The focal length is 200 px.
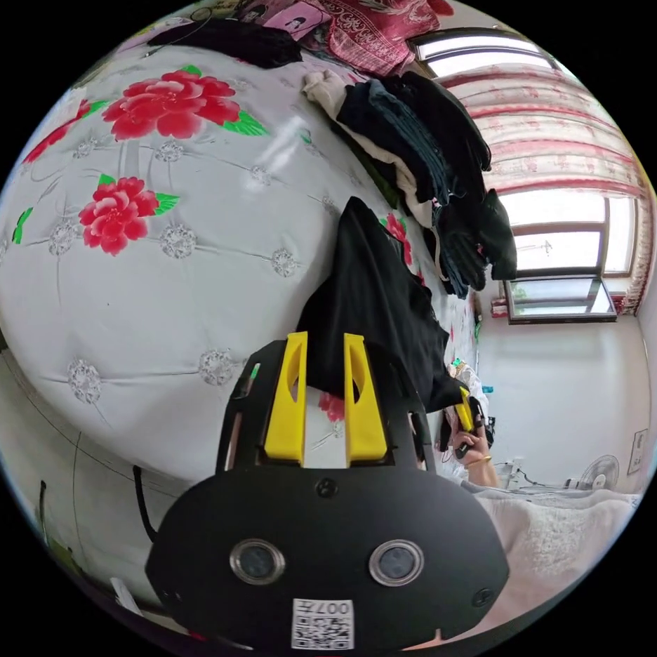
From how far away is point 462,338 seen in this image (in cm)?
160.1

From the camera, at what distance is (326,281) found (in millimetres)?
364

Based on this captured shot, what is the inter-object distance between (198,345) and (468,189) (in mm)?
896

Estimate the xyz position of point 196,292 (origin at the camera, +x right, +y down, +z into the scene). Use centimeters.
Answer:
(-16.1, -4.5, 20.9)

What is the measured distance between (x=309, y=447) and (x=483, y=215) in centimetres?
110.8

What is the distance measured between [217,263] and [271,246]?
95 mm

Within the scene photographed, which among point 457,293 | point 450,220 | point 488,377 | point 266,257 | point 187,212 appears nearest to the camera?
point 187,212

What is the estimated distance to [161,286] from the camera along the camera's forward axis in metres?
0.177

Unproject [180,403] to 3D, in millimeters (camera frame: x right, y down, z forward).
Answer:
(-171, 85, 179)

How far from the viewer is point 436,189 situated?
0.561 meters

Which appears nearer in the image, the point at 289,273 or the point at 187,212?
the point at 187,212

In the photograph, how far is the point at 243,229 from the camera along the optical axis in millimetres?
256

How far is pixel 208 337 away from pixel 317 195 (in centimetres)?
34.9

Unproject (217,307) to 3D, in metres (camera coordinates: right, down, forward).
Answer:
(-0.140, -0.027, 0.228)

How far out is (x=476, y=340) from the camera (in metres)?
2.581

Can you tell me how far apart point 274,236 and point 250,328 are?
15.2 cm

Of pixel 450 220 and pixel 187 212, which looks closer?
pixel 187 212

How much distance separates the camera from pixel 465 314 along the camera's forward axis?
5.903 ft

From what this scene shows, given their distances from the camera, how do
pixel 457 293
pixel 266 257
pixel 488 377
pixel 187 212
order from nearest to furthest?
pixel 187 212 < pixel 266 257 < pixel 457 293 < pixel 488 377

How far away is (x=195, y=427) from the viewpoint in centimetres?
18.8

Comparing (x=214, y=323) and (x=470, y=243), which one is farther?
(x=470, y=243)

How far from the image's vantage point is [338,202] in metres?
0.412

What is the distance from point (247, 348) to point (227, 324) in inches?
1.63
